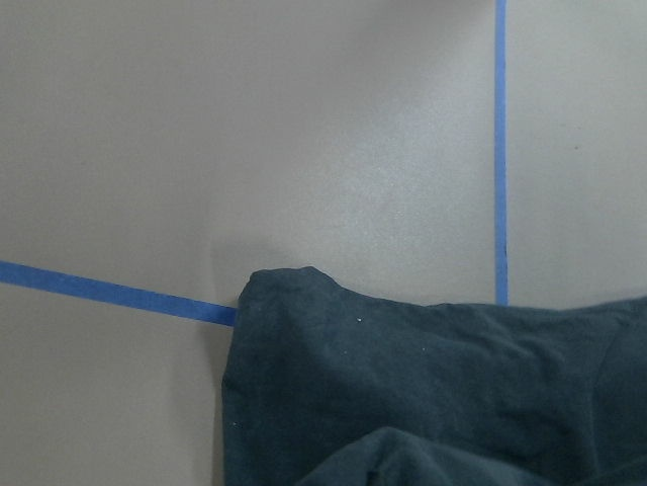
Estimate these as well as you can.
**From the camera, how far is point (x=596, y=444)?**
Point (x=596, y=444) sits about 277 millimeters away.

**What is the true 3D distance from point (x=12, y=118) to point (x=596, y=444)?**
It comes to 375 millimeters.

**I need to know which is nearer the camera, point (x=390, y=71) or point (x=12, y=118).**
Point (x=12, y=118), by the look of it.

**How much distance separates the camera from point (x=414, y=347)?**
It's roughly 263 millimeters from the lens.

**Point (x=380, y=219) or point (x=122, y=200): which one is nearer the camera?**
Point (x=122, y=200), it seems.

